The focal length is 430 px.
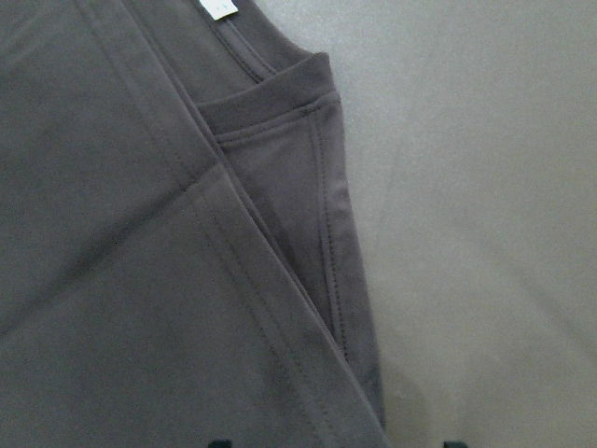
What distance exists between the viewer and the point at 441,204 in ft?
0.556

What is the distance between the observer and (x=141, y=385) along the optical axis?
0.563ft

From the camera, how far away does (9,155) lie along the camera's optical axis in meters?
0.203

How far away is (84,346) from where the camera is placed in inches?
7.03

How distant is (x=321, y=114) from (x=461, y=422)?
13.0 centimetres

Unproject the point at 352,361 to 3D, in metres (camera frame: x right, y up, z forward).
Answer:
(0.020, -0.052, 0.162)

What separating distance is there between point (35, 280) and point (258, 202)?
104 mm

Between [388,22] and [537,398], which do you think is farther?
[388,22]

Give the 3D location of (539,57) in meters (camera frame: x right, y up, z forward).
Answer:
(0.098, 0.068, 0.176)

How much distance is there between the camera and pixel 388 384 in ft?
0.523

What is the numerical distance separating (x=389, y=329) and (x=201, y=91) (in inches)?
5.12

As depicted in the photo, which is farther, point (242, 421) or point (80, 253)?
point (80, 253)

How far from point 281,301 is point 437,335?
6.0 cm

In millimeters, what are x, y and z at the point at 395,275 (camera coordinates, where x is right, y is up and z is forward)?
(37, -21, 167)

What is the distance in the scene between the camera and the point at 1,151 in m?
0.204

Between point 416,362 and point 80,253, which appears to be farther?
point 80,253

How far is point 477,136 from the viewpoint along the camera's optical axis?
173 millimetres

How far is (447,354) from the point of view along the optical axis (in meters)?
0.158

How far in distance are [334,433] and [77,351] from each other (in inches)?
4.30

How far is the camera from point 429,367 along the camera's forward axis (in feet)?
0.520

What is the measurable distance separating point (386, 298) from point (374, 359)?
0.023m
